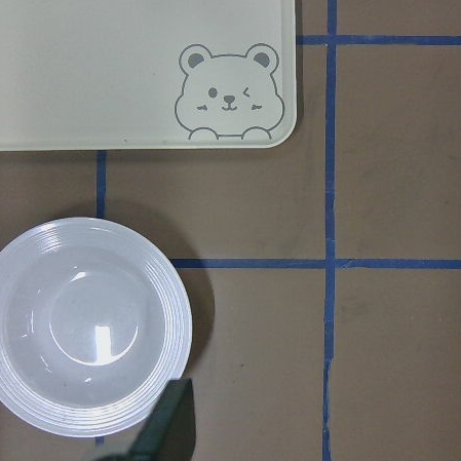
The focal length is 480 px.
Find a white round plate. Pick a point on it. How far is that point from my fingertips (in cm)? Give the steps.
Where the fingertips would meet: pixel (335, 386), depth: about 16.0 cm
White round plate: pixel (82, 325), depth: about 50.4 cm
Forward = object depth - fingertip depth = 50.4 - 16.0 = 34.4 cm
Right of the fingertips: about -24.2 cm
Down from the fingertips: about 6.0 cm
Distance = sqrt(forward^2 + right^2 + down^2) = sqrt(34.4^2 + (-24.2)^2 + 6.0^2) = 42.5 cm
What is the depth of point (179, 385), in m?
0.139
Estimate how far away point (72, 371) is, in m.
0.500
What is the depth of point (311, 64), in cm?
50.9
